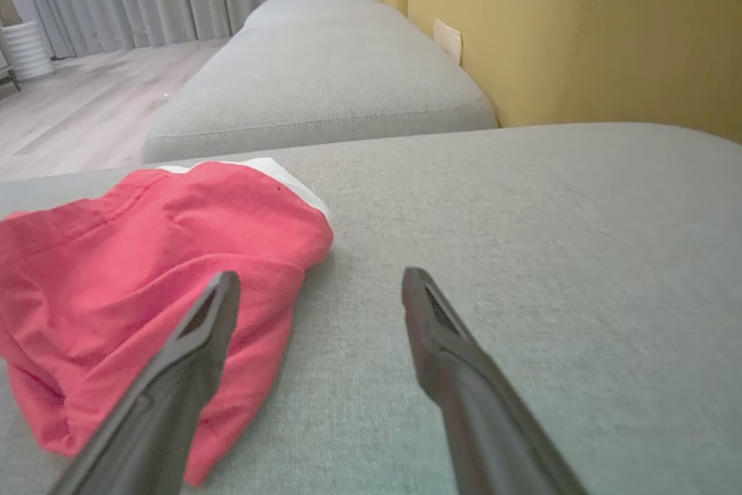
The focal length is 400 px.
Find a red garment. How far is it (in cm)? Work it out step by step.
Location: (74, 291)
Edges: (42, 446), (210, 162)
Size in pixels = √((210 − 42)² + (446 − 162)²) = 330 px
Physical size ≈ 15.1 cm
Distance = focal length × physical size ÷ size in pixels = 400 × 15.1 ÷ 330 = 18.3 cm
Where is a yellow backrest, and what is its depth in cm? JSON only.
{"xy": [631, 21], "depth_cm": 43.0}
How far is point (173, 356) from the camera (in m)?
0.079
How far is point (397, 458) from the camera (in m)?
0.153
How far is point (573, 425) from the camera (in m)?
0.154
